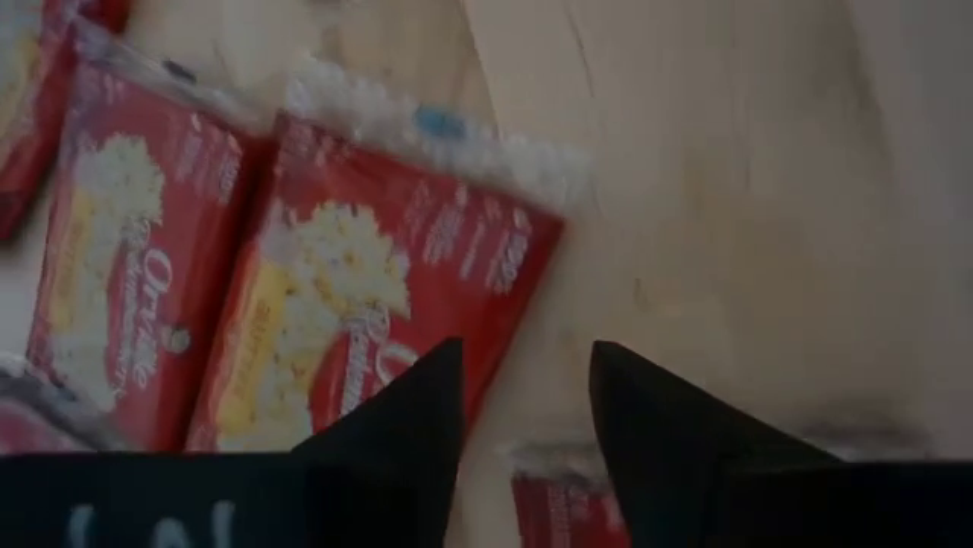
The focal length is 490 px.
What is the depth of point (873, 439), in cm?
12.5
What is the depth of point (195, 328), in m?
0.182
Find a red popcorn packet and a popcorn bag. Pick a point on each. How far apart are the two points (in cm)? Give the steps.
Red popcorn packet: pixel (38, 58), depth ≈ 21.2 cm
Popcorn bag: pixel (163, 145), depth ≈ 18.1 cm
Offset across the image ≈ 8.8 cm
Depth offset = 21.2 - 18.1 = 3.1 cm
Total distance = √(offset across the image² + depth offset²) = √(8.8² + 3.1²) = 9.3 cm
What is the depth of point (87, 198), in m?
0.200
